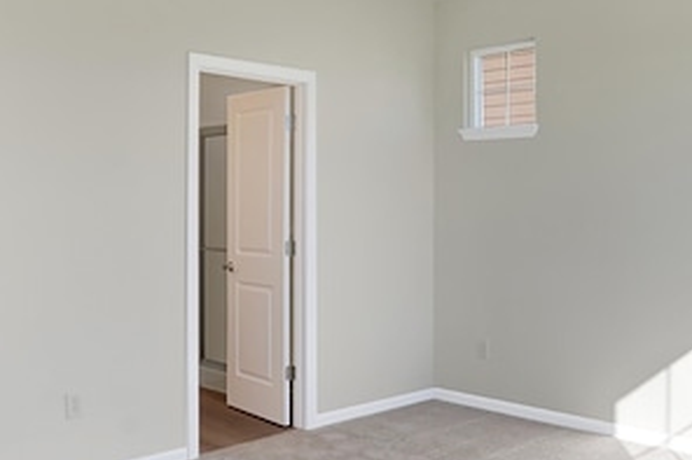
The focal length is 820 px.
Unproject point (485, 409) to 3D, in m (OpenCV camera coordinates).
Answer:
(0.92, 1.18, 5.30)

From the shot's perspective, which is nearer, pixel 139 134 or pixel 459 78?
pixel 139 134

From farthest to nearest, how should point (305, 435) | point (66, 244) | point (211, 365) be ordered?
point (211, 365) → point (305, 435) → point (66, 244)

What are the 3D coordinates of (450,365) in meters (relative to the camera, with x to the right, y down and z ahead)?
(0.72, 0.93, 5.57)

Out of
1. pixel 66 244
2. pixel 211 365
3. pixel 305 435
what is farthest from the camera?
pixel 211 365

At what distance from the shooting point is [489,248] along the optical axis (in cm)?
529

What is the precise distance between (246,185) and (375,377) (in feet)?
4.88

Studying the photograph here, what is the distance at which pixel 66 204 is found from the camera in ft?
13.2

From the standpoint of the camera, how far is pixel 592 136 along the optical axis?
467 centimetres

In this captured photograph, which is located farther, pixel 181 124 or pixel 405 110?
pixel 405 110

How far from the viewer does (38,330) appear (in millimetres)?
3931

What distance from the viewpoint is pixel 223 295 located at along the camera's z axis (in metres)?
6.22

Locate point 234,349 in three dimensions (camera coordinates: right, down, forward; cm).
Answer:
(-73, 80, 566)

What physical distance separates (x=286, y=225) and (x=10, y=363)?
177 cm

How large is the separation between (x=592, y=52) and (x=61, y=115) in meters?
2.86

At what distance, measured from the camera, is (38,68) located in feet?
12.8

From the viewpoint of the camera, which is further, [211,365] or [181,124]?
[211,365]

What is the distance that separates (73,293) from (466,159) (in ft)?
8.53

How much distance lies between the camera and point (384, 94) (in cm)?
534

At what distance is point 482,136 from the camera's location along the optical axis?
5301 millimetres

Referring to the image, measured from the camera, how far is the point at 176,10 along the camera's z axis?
4.36 metres

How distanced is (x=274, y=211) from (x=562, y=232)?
1763 millimetres

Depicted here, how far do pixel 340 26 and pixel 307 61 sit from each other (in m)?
0.35
